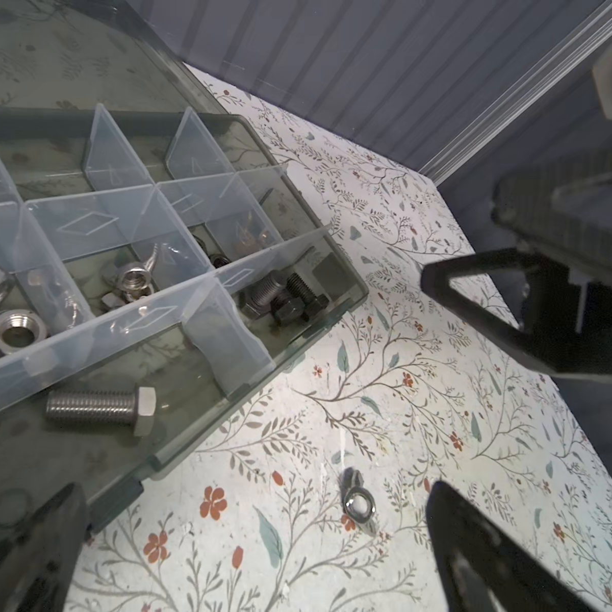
[request] How much lateral travel brings the tool tip in line with the silver bolt at column 70, row 406 in centimeters? No need to be exact. Spell it out.
[reply] left nine centimetres
[request] How far must you still advance to be level with the silver bolt at column 70, row 406 in centimeters? No need to be exact. Spell it out.
[reply] six centimetres
